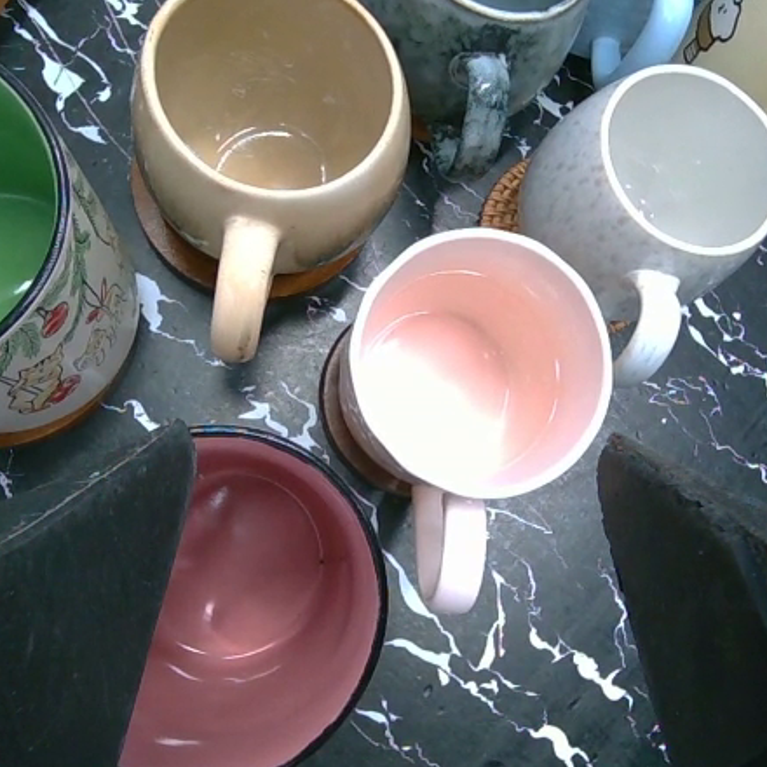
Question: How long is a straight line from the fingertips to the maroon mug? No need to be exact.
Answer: 0.16 m

